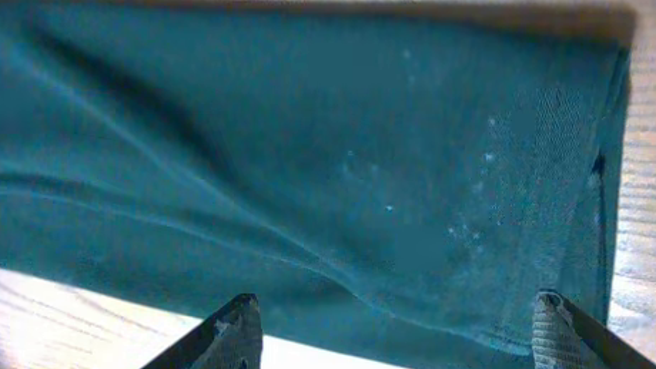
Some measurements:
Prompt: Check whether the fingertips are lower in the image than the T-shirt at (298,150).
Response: Yes.

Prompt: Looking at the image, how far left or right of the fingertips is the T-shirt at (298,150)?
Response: About 4 centimeters left.

